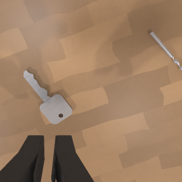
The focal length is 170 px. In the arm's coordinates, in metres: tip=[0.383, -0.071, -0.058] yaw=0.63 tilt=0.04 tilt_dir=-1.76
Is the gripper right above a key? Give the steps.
Key: at (49, 102)
Where the gripper would land: (55, 116)
Offset right in the picture ≈ -0.005 m
Offset up in the picture ≈ 0.014 m
Picture right, in the arm's axes = (cos(yaw), sin(yaw)) = (cos(0.63), sin(0.63)) = (0.808, 0.589)
Picture up, in the arm's axes = (-sin(yaw), cos(yaw)) = (-0.589, 0.808)
Move = offset right × picture right + offset up × picture up = -0.005 × (0.808, 0.589) + 0.014 × (-0.589, 0.808) = (-0.012, 0.008) m
Goal = tip + move = (0.383, -0.071) + (-0.012, 0.008) = (0.371, -0.063) m
Length of the move = √((-0.012)² + 0.008²) = 0.014 m
Lined up (within 0.02 m)? 0.014 < 0.02, so yes
